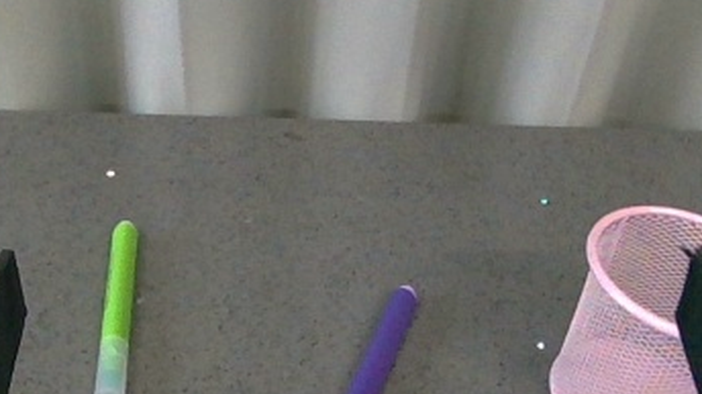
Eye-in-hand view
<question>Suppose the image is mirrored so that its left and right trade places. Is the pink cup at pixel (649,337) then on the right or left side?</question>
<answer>left</answer>
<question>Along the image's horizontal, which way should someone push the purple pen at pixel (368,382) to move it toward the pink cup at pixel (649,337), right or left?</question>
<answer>right</answer>
